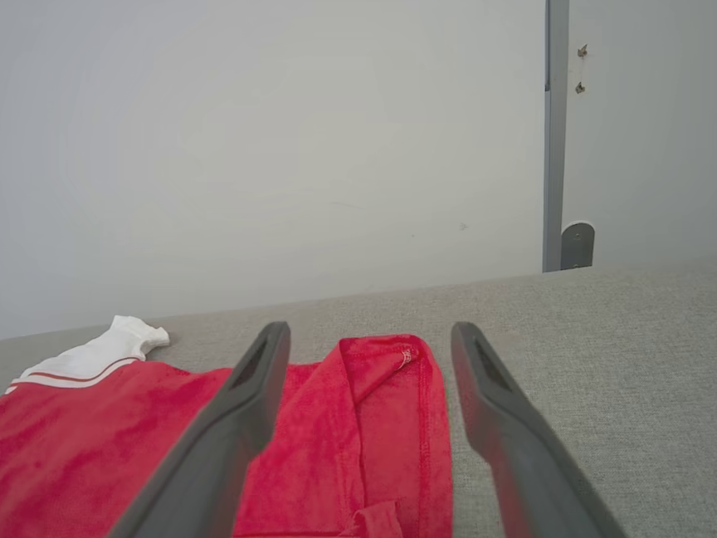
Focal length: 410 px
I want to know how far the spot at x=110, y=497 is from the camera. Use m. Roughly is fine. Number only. 0.26
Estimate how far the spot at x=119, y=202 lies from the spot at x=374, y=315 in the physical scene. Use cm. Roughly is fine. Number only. 43
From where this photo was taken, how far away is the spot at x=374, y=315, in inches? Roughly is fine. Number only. 14
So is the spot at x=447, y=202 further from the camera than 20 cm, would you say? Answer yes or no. yes
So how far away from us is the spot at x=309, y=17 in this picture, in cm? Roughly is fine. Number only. 41
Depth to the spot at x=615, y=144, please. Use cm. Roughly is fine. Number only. 51
